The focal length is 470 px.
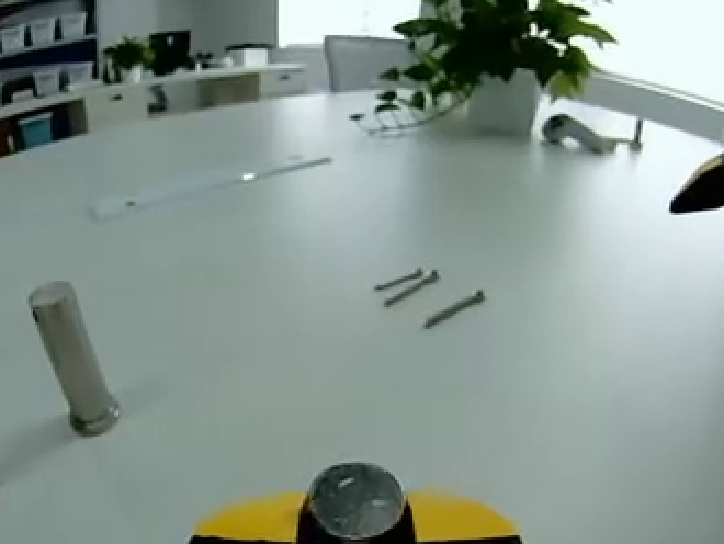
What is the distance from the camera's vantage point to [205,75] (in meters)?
2.916

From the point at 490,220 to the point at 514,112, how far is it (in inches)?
20.20

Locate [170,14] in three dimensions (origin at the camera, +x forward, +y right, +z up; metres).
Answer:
(4.606, -2.269, 3.134)

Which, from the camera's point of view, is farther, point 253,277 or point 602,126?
point 602,126

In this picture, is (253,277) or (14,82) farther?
(14,82)

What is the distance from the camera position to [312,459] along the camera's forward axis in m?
0.171

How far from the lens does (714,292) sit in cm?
30.5

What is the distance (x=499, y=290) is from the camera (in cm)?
29.5

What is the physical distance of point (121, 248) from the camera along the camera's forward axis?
0.332 meters

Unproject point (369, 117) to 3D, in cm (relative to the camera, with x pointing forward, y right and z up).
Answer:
(88.0, 1.7, 30.6)

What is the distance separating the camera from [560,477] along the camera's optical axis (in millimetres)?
163

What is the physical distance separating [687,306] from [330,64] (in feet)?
5.126

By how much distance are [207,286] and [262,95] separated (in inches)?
120.10

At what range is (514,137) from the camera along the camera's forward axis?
80.7 centimetres

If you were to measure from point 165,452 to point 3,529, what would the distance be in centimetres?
8.0

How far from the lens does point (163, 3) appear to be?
4.496 meters

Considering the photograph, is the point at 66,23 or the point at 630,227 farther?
the point at 66,23

